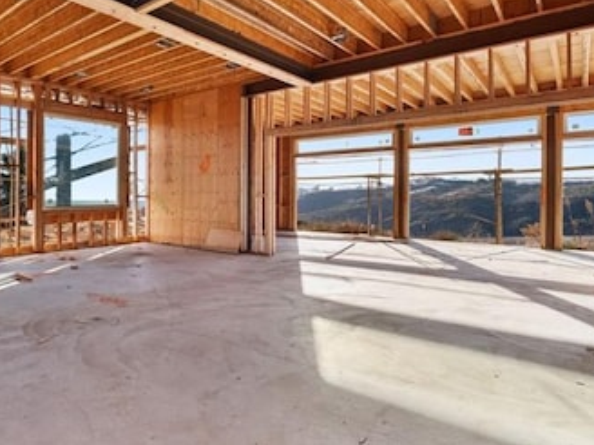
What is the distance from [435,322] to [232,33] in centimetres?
441

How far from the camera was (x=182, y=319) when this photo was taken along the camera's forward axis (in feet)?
13.5

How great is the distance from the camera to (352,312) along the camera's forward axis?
4.82 metres

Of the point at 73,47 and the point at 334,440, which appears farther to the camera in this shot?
the point at 73,47

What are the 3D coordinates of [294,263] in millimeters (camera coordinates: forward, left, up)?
(8061, 173, -740)

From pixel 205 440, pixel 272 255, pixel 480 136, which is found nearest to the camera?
pixel 205 440

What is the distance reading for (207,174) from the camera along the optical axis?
374 inches

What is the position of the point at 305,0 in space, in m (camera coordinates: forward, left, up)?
(5.39, -0.04, 2.86)

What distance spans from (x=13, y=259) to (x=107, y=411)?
6486mm

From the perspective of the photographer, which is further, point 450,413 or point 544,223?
point 544,223

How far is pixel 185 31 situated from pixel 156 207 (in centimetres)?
620

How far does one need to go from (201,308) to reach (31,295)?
7.04 feet

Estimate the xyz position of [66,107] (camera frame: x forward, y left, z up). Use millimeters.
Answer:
(8204, 5125, 2556)

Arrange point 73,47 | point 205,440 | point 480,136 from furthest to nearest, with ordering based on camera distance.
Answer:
1. point 480,136
2. point 73,47
3. point 205,440

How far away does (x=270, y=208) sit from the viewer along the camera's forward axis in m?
9.12

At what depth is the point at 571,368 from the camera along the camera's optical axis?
3696 mm

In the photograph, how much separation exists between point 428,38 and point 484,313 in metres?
4.12

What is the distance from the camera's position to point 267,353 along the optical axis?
3390 millimetres

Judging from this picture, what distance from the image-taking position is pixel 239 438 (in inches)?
86.2

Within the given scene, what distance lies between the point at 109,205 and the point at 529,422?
9.10 meters

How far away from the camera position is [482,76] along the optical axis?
9.75 metres

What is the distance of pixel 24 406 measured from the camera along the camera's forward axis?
2.21 m

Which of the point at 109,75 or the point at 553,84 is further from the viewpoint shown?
the point at 553,84
